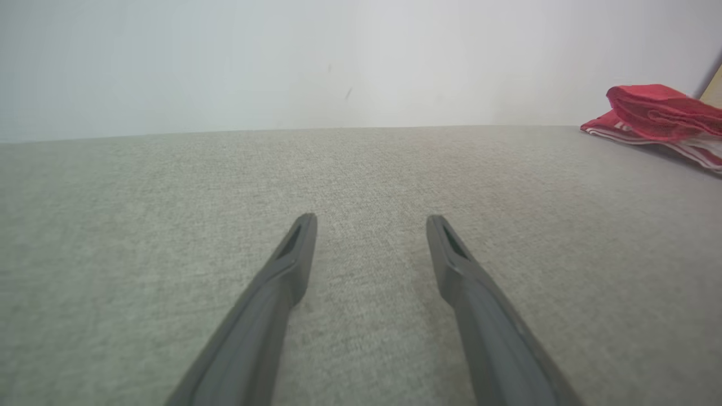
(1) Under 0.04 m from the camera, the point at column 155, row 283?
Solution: nope
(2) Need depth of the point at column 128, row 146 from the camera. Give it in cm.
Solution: I'd estimate 15.8 cm.
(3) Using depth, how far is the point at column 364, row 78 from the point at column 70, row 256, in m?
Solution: Somewhere around 0.444 m.
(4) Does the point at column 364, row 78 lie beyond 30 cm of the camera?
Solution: yep
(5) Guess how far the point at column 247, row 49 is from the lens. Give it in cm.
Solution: Somewhere near 36.6 cm.
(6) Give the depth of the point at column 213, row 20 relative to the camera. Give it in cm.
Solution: 33.4 cm from the camera.
